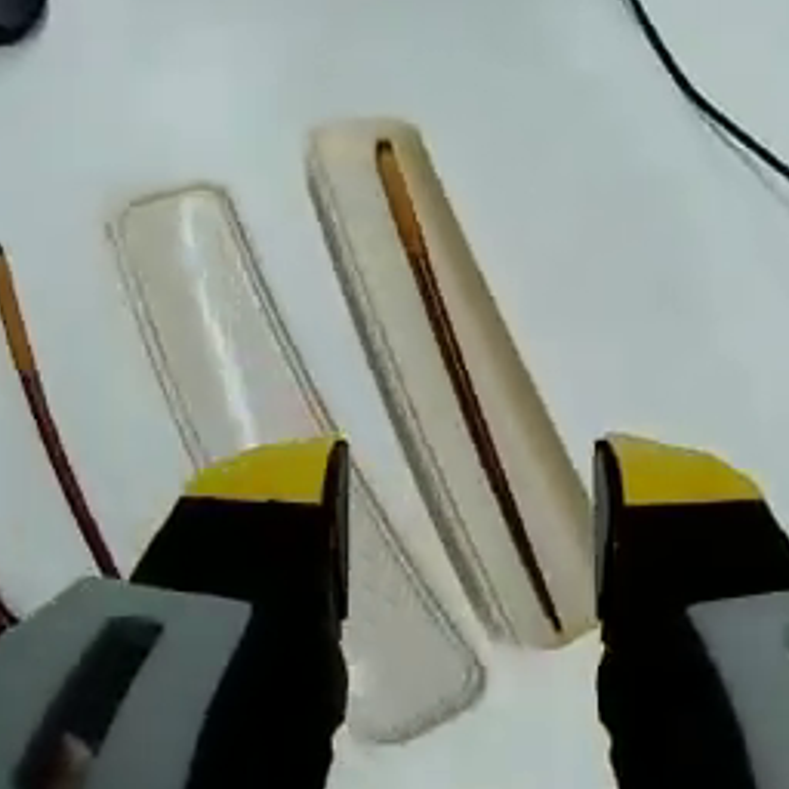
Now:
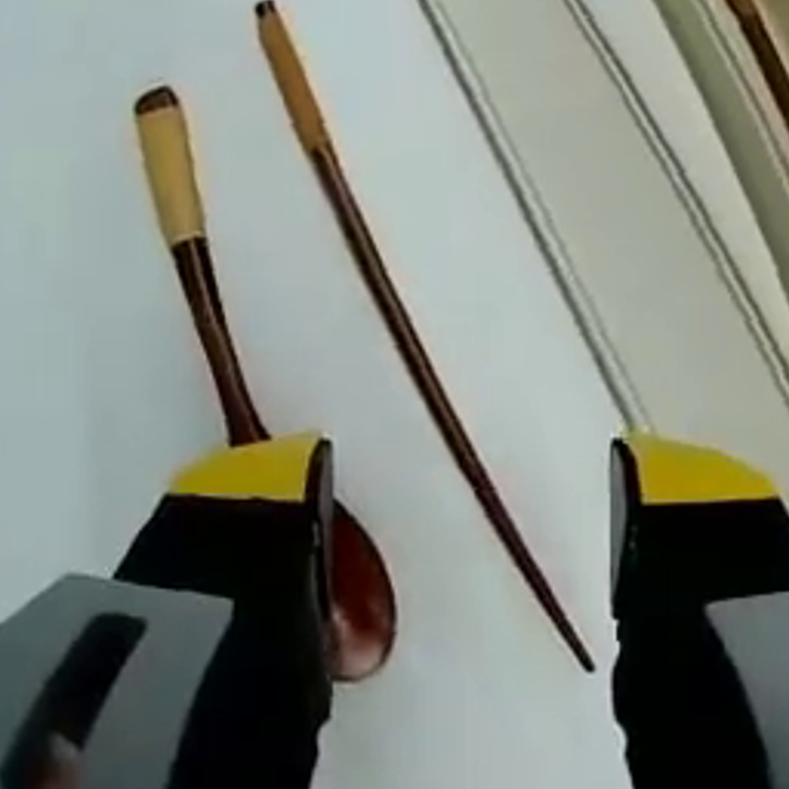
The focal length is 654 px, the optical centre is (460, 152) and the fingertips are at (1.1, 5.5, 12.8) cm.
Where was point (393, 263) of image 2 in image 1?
[82, 476]
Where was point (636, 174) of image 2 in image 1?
[281, 409]
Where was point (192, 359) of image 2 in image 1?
out of view
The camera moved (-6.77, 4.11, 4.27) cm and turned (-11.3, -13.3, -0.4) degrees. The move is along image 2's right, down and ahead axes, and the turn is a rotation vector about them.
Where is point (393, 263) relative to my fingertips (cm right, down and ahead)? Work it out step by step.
Match in image 1: (82, 476)
Lens distortion: too large to triangulate
Depth ≈ 18.4 cm
Right of the camera = (x − centre x) × depth / focal length = (393 − 460) × 18.4 / 654 = -1.9 cm
Down from the camera = (y − centre y) × depth / focal length = (263 − 152) × 18.4 / 654 = 3.1 cm
From the fingertips = (right, down, depth) − fingertips = (-1.9, 3.1, 18.4) − (1.1, 5.5, 12.8) = (-3.0, -2.4, 5.6) cm
Is that point where the fingertips would close? no
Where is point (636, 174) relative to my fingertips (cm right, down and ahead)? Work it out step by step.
Match in image 1: (281, 409)
Lens distortion: too large to triangulate
Depth ≈ 20.7 cm
Right of the camera = (x − centre x) × depth / focal length = (636 − 460) × 20.7 / 654 = 5.6 cm
Down from the camera = (y − centre y) × depth / focal length = (174 − 152) × 20.7 / 654 = 0.7 cm
From the fingertips = (right, down, depth) − fingertips = (5.6, 0.7, 20.7) − (1.1, 5.5, 12.8) = (4.5, -4.8, 7.9) cm
Is that point where the fingertips would close? no
